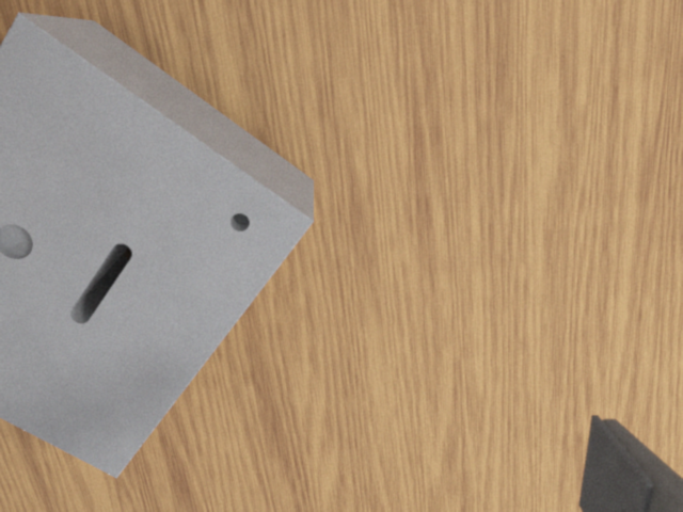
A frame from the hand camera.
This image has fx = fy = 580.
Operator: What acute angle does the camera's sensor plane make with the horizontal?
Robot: ~20 deg
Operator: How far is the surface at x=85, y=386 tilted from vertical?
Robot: ~90 deg
